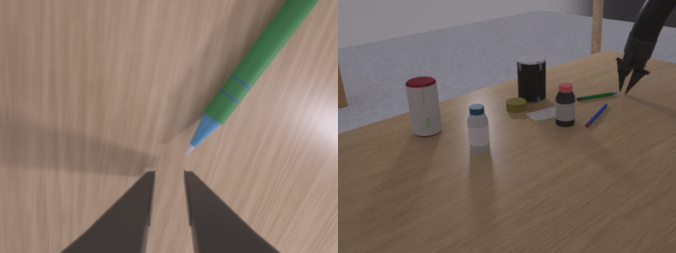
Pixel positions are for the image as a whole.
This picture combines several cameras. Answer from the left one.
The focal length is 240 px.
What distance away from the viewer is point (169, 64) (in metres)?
0.09

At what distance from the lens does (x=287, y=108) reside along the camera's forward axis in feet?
0.39

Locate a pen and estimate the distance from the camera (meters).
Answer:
(252, 66), 0.090 meters

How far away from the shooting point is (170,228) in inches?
5.11

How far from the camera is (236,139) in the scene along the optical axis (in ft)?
0.38

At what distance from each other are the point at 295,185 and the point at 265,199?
2.1 cm

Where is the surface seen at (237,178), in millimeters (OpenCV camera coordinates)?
(38, 28, 129)

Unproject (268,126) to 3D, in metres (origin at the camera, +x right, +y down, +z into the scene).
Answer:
(0.050, 0.000, 0.119)

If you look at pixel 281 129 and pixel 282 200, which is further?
pixel 282 200

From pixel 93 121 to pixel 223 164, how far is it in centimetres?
6.8

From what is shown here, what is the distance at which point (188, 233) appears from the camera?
136 mm

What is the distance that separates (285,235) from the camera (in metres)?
0.17

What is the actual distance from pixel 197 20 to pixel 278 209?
0.426 ft

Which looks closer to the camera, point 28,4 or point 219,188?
point 28,4

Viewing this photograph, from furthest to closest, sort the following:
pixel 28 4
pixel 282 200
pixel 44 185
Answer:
1. pixel 282 200
2. pixel 44 185
3. pixel 28 4

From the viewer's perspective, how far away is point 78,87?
0.08m

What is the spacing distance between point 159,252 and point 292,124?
10.3 centimetres

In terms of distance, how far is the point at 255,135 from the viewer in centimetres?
11.9
